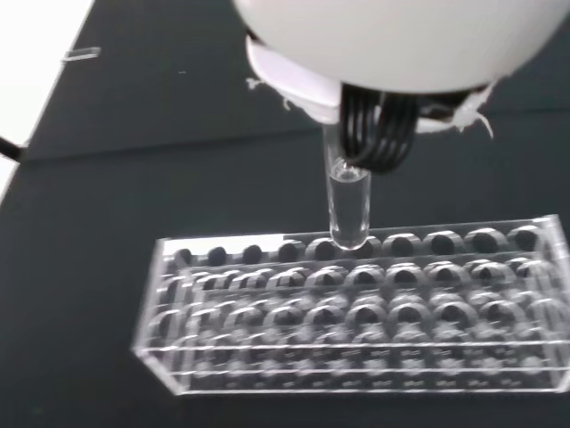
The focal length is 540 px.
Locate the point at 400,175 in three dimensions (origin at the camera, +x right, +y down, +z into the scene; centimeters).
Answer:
(9.4, -3.3, 45.5)

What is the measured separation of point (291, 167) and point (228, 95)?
0.131 meters

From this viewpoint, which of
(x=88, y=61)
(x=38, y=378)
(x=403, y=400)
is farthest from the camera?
(x=88, y=61)

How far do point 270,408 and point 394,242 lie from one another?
0.492 feet

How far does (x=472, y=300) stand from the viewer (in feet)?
1.211

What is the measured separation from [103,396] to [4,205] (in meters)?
0.240

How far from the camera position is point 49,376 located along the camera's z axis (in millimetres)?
396

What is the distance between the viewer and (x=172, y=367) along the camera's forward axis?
365 mm

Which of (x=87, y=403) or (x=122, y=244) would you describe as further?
(x=122, y=244)

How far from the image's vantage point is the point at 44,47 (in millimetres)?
687

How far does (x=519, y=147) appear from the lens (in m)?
0.450

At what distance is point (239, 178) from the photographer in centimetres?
48.6

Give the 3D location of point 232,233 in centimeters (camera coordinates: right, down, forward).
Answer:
(-4.5, 1.5, 44.9)

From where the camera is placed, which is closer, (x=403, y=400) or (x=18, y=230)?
(x=403, y=400)

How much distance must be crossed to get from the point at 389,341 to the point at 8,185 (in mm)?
400

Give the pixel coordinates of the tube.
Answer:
(348, 209)

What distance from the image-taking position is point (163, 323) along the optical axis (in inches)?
14.22

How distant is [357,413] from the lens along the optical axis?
0.341 meters
